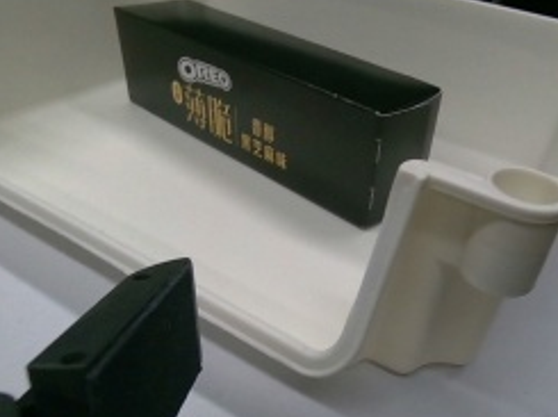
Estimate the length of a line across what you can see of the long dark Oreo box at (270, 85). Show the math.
Physical size ≈ 6.8 cm
Opposite edges: (243, 162), (288, 35)
Apparent size = √((288 − 243)² + (162 − 35)²) = 135 px
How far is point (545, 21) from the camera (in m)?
0.247
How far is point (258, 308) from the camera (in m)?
0.183
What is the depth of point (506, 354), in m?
0.179
